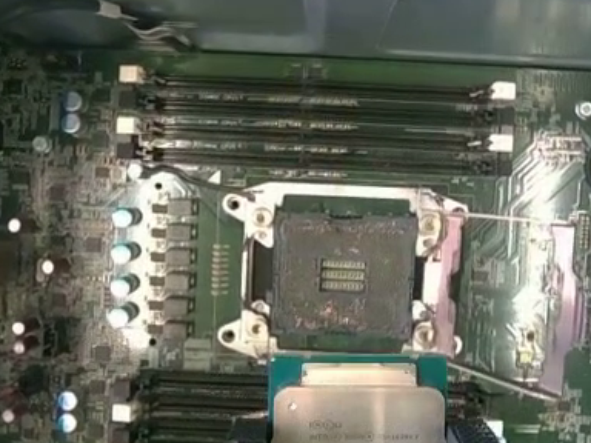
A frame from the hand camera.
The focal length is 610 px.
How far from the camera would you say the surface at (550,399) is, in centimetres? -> About 25.9 centimetres.
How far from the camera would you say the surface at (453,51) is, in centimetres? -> About 24.4 centimetres.
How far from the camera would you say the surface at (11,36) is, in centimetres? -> About 24.1 centimetres.
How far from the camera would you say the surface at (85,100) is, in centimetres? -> About 25.8 centimetres.
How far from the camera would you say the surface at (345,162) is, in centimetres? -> About 25.6 centimetres.
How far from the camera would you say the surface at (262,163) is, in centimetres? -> About 25.7 centimetres.
